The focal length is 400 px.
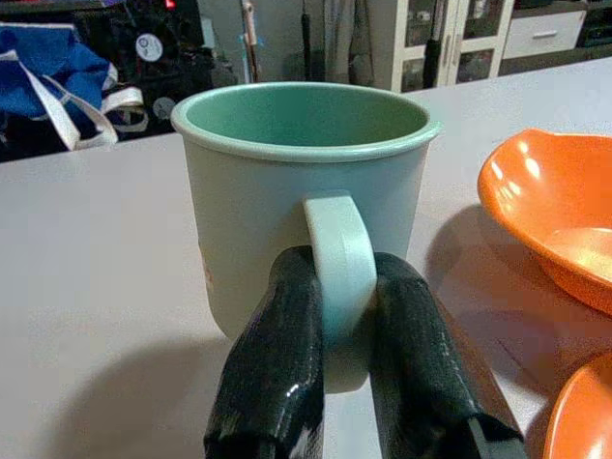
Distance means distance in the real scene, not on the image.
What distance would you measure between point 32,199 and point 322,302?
389 mm

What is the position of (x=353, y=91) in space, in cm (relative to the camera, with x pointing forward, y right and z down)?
(15.8, 1.9, -5.6)

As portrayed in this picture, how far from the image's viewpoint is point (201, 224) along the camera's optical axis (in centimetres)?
12.4

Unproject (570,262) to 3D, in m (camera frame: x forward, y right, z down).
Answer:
(0.170, 0.116, 0.014)

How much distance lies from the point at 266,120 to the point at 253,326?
116 millimetres

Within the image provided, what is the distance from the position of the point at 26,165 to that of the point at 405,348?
0.491 meters

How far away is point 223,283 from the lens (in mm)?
127

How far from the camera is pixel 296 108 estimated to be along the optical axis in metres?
0.166

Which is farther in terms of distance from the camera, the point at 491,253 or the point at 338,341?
the point at 491,253

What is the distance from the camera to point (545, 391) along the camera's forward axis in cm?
18.0

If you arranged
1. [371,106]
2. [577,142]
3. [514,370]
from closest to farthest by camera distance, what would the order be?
[371,106] < [514,370] < [577,142]

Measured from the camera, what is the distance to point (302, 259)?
3.45 inches

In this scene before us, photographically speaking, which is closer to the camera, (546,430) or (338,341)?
(338,341)

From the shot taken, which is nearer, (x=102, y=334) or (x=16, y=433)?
(x=16, y=433)

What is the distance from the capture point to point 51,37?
0.527 metres

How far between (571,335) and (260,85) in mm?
202

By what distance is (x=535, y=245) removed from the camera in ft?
0.587

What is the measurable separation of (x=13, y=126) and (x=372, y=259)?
1.933 ft

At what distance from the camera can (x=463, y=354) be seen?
2.41 inches

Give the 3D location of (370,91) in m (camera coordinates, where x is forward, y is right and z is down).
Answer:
(0.153, 0.025, -0.054)

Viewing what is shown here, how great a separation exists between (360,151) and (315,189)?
1.4cm

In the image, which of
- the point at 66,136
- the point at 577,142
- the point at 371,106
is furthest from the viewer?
the point at 66,136

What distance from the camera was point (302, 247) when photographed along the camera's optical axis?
96 millimetres
